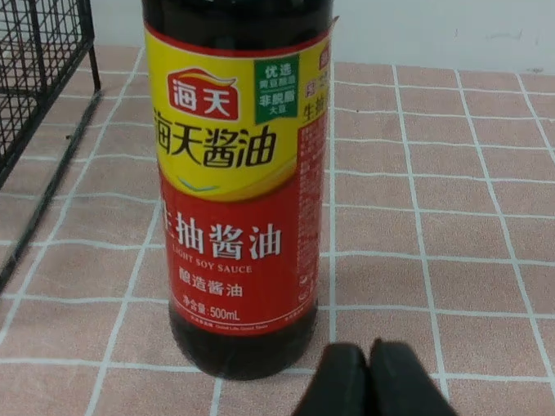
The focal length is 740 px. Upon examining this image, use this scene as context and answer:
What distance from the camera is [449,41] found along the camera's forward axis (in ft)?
1.804

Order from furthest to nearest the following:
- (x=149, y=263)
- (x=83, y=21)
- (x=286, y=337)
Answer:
1. (x=83, y=21)
2. (x=149, y=263)
3. (x=286, y=337)

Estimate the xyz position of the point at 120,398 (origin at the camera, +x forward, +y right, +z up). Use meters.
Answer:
(0.297, -0.061, -0.075)

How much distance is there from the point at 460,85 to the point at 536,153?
9.7cm

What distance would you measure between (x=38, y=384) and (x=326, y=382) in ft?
0.778

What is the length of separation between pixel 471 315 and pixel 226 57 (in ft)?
0.629

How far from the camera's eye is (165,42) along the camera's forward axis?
0.697 ft

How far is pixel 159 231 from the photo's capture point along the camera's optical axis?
1.258 feet

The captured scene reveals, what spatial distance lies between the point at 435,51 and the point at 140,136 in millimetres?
237

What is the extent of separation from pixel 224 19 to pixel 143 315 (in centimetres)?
17.1

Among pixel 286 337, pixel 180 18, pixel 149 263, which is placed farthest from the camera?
pixel 149 263

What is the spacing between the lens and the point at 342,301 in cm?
34.6

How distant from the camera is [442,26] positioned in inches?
21.39

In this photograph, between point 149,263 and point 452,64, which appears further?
point 452,64

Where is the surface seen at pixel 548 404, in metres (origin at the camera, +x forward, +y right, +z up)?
(0.300, 0.112, -0.081)

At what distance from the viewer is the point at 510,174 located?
44.0 centimetres

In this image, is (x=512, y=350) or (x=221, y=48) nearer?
(x=221, y=48)

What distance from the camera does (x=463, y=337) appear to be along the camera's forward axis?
0.328m

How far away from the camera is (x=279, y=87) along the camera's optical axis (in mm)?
218

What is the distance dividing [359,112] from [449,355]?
8.54 inches

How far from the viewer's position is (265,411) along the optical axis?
9.3 cm

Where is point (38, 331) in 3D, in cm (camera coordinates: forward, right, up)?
(32.5, -10.1, -5.3)

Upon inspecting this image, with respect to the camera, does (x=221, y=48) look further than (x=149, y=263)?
No
